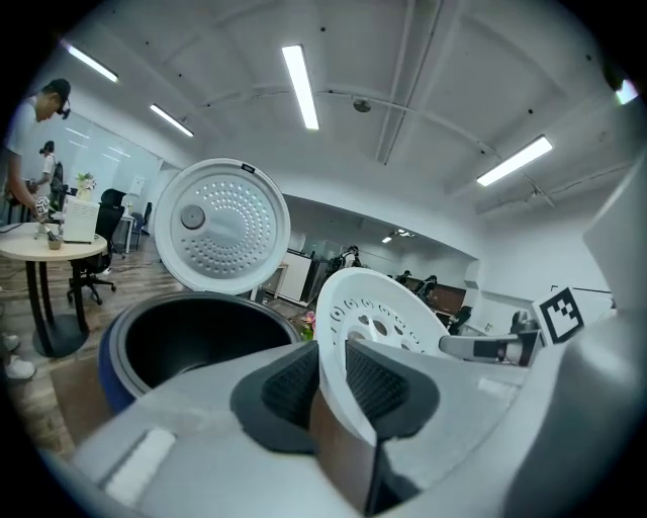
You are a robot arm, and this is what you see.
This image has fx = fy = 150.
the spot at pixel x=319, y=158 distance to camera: 2865 millimetres
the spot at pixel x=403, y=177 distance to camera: 2699 millimetres
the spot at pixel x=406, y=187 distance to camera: 2704 millimetres
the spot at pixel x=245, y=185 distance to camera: 264 millimetres
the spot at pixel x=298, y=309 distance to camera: 2756 millimetres
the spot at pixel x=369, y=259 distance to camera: 5414 millimetres
